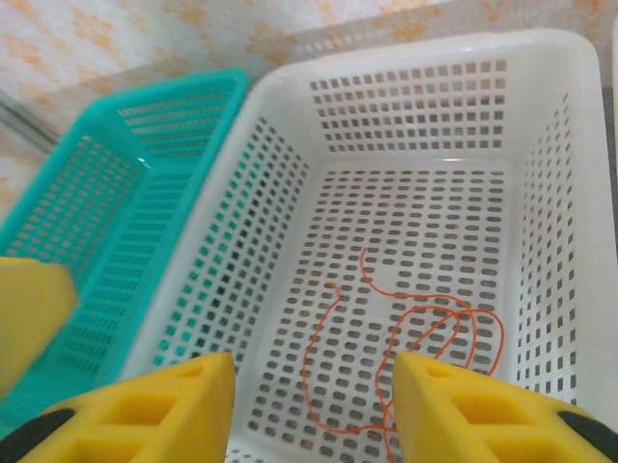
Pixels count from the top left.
What's the straight distance from the spot at pixel x=395, y=312 over to the spot at pixel x=46, y=414, in metres? About 0.262 m.
From this vantage point, how far off is the spot at pixel x=46, y=414, in metres? 0.063 m from the camera.
Find the distance between the spot at pixel x=488, y=79 and the camera. Measure in metres. Around 0.288 m.
Is the spot at pixel x=445, y=184 further away from the camera than the spot at pixel x=140, y=422? Yes
Find the distance between the spot at pixel x=414, y=123 and the camera. Measure in metres. About 0.339 m from the camera.
The spot at pixel x=395, y=312 or the spot at pixel x=100, y=231, which one's closer? The spot at pixel x=395, y=312.
